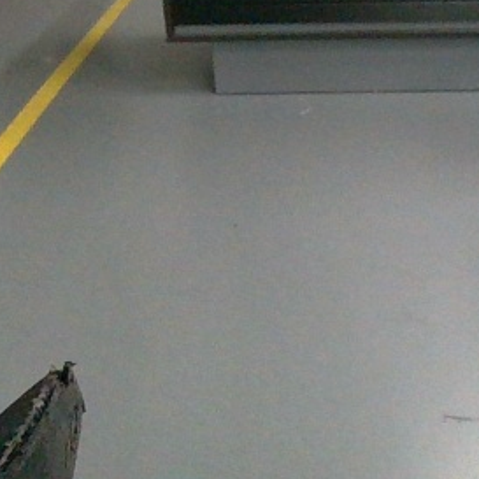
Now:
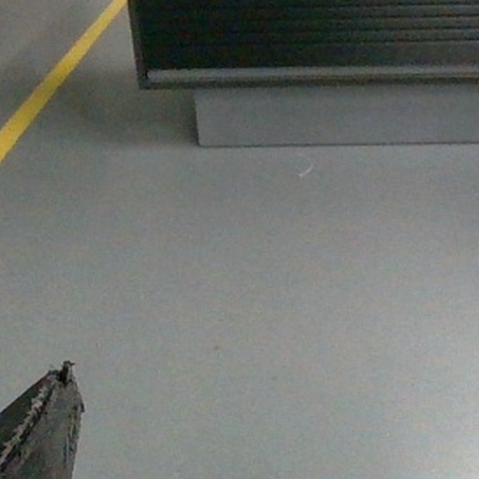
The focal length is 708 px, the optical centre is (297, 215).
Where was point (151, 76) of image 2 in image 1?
[178, 30]
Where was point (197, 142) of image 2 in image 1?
[213, 91]
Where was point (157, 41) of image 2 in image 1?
[183, 1]
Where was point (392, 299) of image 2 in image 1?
[380, 203]
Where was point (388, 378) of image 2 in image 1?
[376, 254]
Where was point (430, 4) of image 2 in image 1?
out of view
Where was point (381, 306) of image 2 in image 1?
[371, 208]
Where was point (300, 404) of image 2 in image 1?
[307, 271]
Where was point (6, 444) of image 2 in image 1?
on the gripper
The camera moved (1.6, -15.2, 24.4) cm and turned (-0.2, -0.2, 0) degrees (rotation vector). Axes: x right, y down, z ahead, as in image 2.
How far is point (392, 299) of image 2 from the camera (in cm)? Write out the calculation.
Same point in image 1: (380, 203)
Lens distortion: small
With the camera's turn undone = (380, 203) rotated by (0.2, 0.2, 0) degrees = (383, 201)
Disparity in y = 201 - 299 = -98 px
Pixels from centre = 201 - 215 = -14 px
Depth = (focal length * move down - pixels from centre * move ahead) / disparity = (708 * (-15.2) - (-14) * 24.4) / (-98) = (-10761.6 - (-341.6)) / (-98) = -10420 / (-98) = 106.3 cm
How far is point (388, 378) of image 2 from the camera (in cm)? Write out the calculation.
Same point in image 1: (376, 254)
Lens distortion: small
With the camera's turn undone = (376, 254) rotated by (0.2, 0.2, 0) degrees = (378, 252)
Disparity in y = 252 - 378 = -126 px
Pixels from centre = 252 - 215 = 37 px
Depth = (focal length * move down - pixels from centre * move ahead) / disparity = (708 * (-15.2) - 37 * 24.4) / (-126) = (-10761.6 - 902.8) / (-126) = -11664.4 / (-126) = 92.6 cm
